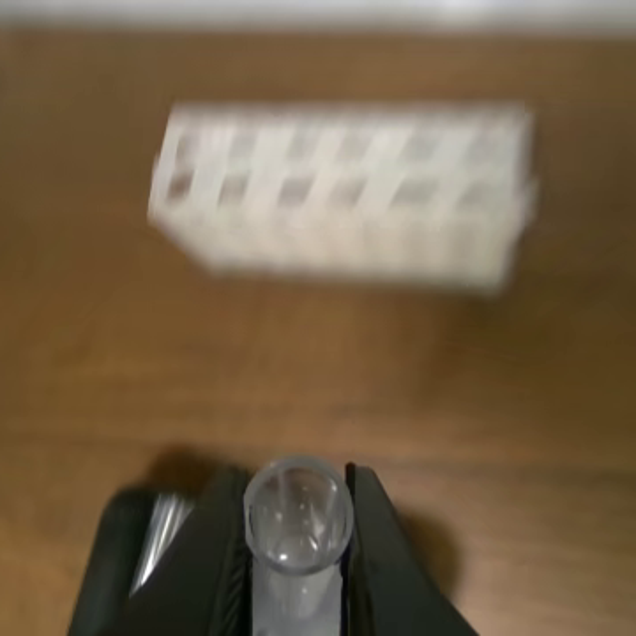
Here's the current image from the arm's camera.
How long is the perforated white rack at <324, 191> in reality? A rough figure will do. 181 mm
